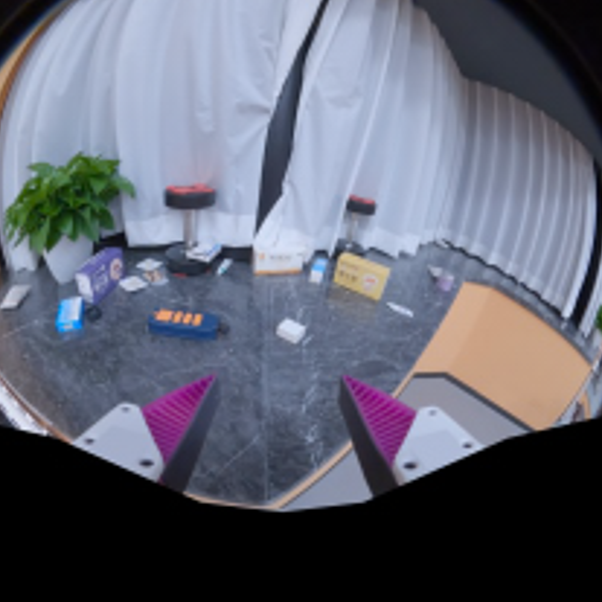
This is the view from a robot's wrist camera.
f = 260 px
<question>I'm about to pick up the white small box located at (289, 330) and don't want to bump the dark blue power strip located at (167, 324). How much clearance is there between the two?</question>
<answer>about 13.4 cm</answer>
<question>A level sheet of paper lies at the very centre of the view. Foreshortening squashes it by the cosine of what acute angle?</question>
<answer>about 58 deg</answer>
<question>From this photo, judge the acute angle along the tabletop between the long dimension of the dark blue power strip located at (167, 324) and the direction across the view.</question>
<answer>about 6 deg</answer>
